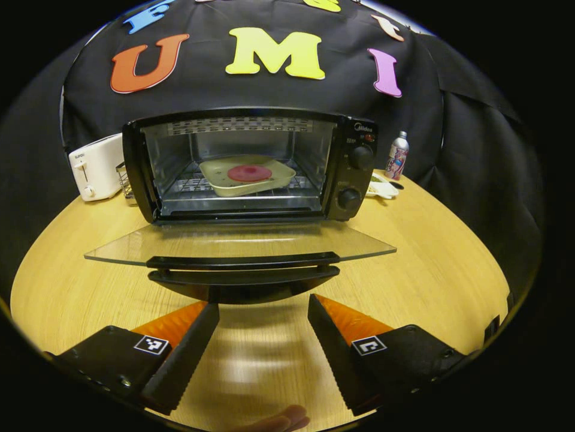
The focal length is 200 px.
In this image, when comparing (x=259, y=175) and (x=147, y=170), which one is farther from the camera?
(x=259, y=175)

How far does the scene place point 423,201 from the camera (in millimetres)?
423

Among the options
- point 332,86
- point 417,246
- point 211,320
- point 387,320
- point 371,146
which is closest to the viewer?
point 211,320

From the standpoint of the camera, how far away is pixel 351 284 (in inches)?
8.10

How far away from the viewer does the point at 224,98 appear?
46.9 centimetres

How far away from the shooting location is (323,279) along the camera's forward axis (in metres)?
0.124

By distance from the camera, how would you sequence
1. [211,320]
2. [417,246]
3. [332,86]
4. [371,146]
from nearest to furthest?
[211,320] < [371,146] < [417,246] < [332,86]

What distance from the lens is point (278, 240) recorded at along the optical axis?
262 mm

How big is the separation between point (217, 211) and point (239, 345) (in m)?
0.192

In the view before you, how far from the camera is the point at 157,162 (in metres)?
0.210

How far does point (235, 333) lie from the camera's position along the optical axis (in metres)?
0.143

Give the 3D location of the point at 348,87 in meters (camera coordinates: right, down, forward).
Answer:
(0.237, -0.519, 0.513)

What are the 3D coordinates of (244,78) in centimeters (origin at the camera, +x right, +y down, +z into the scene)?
(-11.9, -49.6, 44.5)

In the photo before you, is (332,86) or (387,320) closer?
(387,320)

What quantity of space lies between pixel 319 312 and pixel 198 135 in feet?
1.418

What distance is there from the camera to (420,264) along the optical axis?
0.777 feet

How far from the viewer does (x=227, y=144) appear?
0.385m

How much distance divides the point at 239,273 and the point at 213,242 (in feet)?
0.484

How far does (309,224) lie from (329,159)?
0.119 meters

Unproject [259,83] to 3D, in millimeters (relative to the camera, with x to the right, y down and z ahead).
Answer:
(-72, -480, 466)

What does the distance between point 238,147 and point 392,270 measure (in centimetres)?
39.6

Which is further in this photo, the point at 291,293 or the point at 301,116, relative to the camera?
the point at 301,116

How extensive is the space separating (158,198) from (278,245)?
18.7cm
